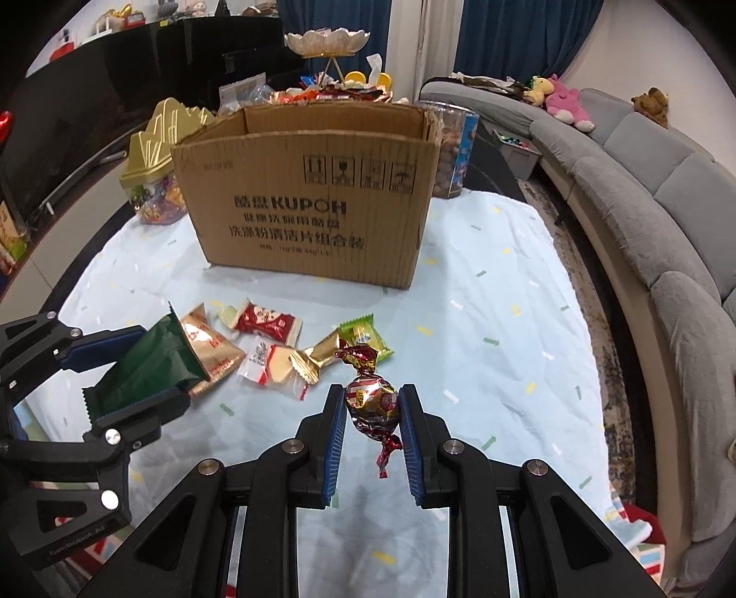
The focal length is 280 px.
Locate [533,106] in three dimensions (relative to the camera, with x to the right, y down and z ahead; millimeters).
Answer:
(1219, -1589, 1442)

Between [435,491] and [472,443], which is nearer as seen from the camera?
[435,491]

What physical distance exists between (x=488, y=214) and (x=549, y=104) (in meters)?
2.22

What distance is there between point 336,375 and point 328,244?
11.4 cm

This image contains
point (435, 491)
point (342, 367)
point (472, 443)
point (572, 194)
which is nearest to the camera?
point (435, 491)

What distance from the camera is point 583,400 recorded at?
211 millimetres

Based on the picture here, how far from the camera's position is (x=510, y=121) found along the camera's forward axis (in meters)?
1.35

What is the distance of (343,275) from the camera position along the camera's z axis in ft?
0.91

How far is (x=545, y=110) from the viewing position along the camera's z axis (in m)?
1.53

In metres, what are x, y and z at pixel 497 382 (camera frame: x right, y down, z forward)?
(0.109, 0.058, 0.224)

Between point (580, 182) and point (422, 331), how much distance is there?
1.17 meters

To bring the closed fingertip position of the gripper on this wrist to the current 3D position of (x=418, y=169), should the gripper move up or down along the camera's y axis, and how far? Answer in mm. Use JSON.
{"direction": "up", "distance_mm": 138}

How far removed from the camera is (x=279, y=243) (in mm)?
253

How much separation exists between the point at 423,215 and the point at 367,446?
179 millimetres

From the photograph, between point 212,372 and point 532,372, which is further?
point 532,372

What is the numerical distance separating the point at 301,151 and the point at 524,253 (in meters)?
0.30

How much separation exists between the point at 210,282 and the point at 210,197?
0.334 feet

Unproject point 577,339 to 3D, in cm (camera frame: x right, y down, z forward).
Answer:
(22.5, 2.5, 25.2)

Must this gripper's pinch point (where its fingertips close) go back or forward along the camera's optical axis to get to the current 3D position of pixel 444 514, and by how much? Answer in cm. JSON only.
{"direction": "forward", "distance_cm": 3.2}

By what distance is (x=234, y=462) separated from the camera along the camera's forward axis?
17.5cm

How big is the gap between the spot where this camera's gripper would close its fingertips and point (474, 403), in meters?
0.12

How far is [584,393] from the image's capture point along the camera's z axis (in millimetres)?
216

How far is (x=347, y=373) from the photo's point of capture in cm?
22.6

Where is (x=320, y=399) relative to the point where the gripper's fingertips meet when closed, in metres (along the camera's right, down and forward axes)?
(-0.041, 0.029, 0.082)

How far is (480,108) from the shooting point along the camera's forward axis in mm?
1362

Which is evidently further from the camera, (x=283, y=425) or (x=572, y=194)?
(x=572, y=194)

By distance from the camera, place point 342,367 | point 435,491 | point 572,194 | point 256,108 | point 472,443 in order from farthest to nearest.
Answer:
1. point 572,194
2. point 256,108
3. point 342,367
4. point 472,443
5. point 435,491
